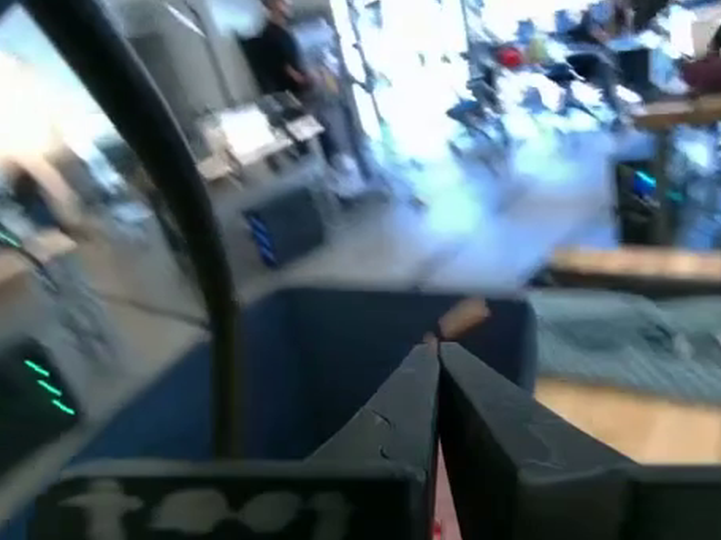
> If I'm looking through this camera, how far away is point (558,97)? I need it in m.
about 4.022 m
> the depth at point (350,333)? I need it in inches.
about 20.1 in
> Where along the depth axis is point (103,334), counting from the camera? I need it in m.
about 3.050 m
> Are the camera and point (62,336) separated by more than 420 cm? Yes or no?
no
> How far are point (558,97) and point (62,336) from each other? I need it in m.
about 3.856 m
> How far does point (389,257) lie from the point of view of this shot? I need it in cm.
about 325.9 cm
